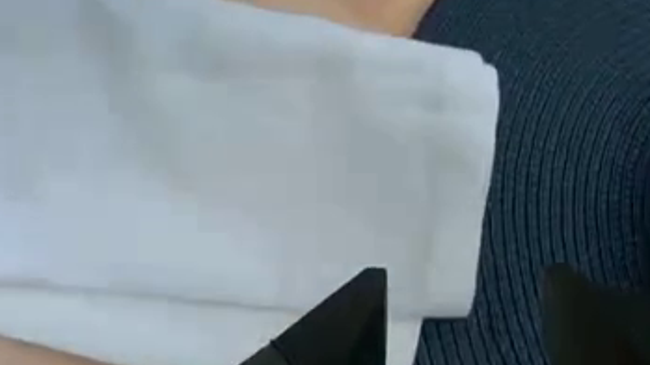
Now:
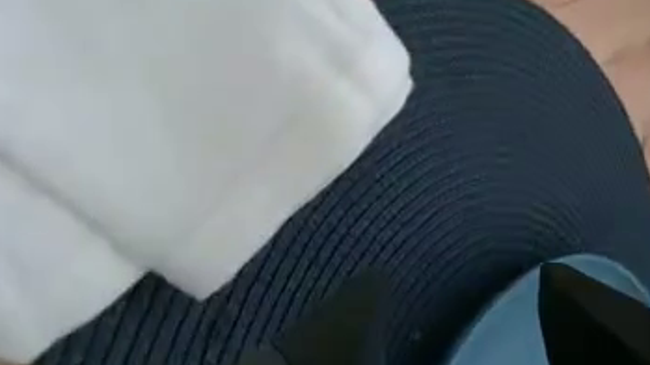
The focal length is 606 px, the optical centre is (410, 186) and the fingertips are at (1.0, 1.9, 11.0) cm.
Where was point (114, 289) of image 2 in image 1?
[411, 343]
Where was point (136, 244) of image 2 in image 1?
[400, 307]
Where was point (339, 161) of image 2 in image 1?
[480, 170]
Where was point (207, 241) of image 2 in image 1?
[437, 275]
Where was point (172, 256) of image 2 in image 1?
[427, 299]
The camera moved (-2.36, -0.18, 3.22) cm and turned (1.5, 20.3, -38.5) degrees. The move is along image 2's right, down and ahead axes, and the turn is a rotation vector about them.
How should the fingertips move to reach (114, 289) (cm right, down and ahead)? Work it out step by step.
Same point in image 1: (411, 343)
Lens distortion: small, but there's too little parallax to triangulate reliably
Depth by eye ≈ 13.9 cm
Right of the camera = (x − centre x) × depth ÷ focal length = (114 − 410) × 13.9 ÷ 606 = -6.8 cm
Down from the camera = (y − centre y) × depth ÷ focal length = (289 − 186) × 13.9 ÷ 606 = 2.4 cm
From the fingertips = (right, down, depth) − fingertips = (-6.8, 2.4, 13.9) − (1.0, 1.9, 11.0) = (-7.8, 0.5, 2.9) cm
Would the fingertips close on that exact spot? no
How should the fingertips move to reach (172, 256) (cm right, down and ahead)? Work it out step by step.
Same point in image 1: (427, 299)
Lens distortion: small
Corrected for the turn = (427, 299) rotated by (-1.5, -20.3, 38.5) degrees = (133, 234)
Parallax in x = 133 − 172 = -39 px
Pixels from centre = 133 − 410 = -277 px
Depth = (focal length × move right − pixels from centre × move ahead) ÷ parallax = (606 × (-2.36) − (-277) × 3.22) ÷ (-39) = (-1430.16 − (-891.94)) ÷ (-39) = -538.22 ÷ (-39) = 13.8 cm
Right of the camera = (x − centre x) × depth ÷ focal length = (172 − 410) × 13.8 ÷ 606 = -5.4 cm
Down from the camera = (y − centre y) × depth ÷ focal length = (256 − 186) × 13.8 ÷ 606 = 1.6 cm
From the fingertips = (right, down, depth) − fingertips = (-5.4, 1.6, 13.8) − (1.0, 1.9, 11.0) = (-6.4, -0.3, 2.8) cm
Would the fingertips close on that exact spot? no
